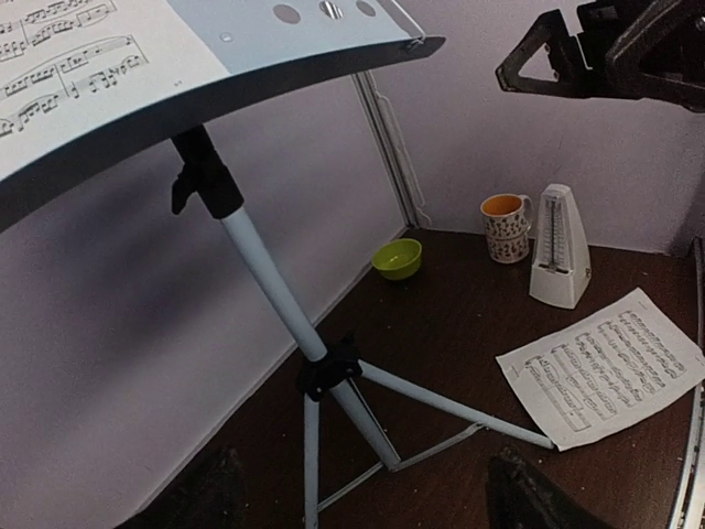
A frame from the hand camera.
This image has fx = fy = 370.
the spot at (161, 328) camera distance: 569 millimeters
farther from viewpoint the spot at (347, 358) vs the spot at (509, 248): the spot at (509, 248)
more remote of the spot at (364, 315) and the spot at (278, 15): the spot at (364, 315)
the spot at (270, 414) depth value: 626 millimeters
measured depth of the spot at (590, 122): 574 millimeters
